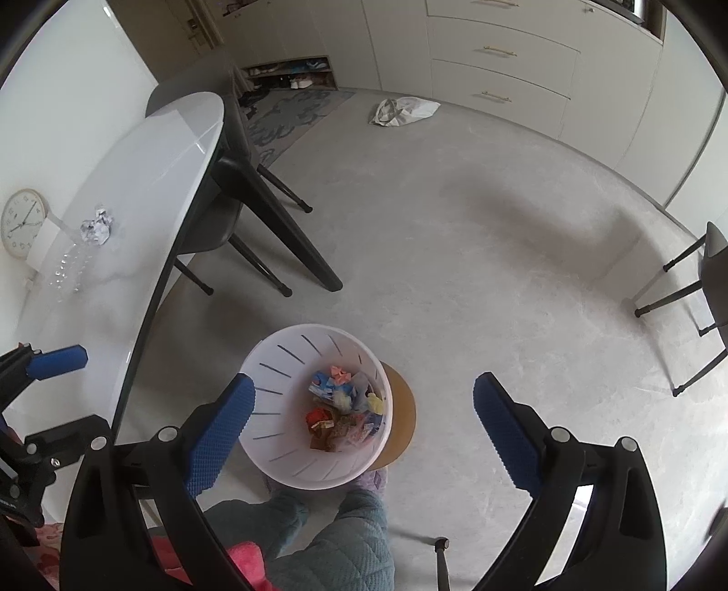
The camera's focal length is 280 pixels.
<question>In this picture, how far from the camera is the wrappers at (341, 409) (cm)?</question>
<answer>About 53.9 cm.</answer>
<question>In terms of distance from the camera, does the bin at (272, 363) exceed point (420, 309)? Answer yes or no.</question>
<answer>No</answer>
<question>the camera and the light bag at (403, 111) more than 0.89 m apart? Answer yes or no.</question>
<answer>Yes</answer>
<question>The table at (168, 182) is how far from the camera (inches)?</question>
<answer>It's roughly 12.0 in from the lens.</answer>
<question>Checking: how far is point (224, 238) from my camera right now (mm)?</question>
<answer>It's 716 mm away.</answer>
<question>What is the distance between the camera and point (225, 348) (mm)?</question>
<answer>Roughly 1027 mm from the viewpoint.</answer>
